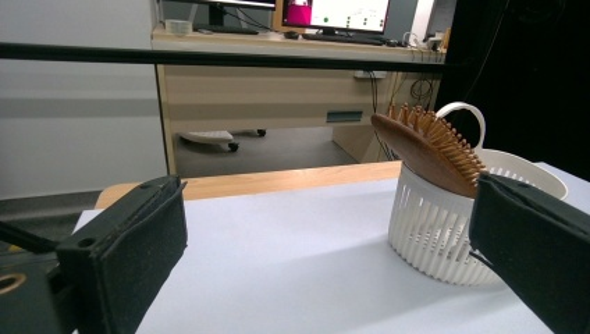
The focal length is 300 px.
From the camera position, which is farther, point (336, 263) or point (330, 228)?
point (330, 228)

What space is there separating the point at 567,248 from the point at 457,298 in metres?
0.26

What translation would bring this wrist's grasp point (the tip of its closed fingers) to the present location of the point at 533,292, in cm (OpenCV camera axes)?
(4.8, 2.3, -4.1)

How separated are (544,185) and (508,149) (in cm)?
138.0

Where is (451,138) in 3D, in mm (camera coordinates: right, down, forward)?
(123, -22, 236)

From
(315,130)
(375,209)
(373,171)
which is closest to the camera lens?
(375,209)

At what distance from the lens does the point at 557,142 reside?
1.26 meters

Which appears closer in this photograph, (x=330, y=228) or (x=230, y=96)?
(x=330, y=228)

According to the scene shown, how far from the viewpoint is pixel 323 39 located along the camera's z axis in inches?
61.34

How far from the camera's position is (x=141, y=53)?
91.0 centimetres

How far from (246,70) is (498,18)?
1065 mm

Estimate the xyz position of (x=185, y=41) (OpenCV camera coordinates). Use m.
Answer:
(-0.427, -0.490, 1.169)

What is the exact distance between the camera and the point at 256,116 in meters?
1.46

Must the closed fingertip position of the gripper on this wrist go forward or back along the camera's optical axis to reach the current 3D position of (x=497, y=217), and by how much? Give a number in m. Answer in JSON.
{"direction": "back", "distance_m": 0.031}

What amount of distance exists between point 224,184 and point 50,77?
1071 millimetres

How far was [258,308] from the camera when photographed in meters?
0.26

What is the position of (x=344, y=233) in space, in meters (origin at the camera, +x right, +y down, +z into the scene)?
(0.058, 0.078, 0.356)

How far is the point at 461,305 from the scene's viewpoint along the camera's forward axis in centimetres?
27.6

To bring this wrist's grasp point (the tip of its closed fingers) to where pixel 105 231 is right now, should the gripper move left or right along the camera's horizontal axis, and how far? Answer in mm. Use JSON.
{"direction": "left", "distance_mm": 47}

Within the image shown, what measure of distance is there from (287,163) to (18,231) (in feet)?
4.13

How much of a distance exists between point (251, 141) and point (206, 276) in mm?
1883

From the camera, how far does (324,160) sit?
1947 mm

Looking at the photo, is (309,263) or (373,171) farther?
(373,171)

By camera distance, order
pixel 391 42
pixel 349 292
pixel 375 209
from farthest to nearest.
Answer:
1. pixel 391 42
2. pixel 375 209
3. pixel 349 292

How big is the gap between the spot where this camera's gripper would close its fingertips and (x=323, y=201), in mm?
305

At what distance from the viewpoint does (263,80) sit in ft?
4.52

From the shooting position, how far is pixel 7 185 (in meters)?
1.22
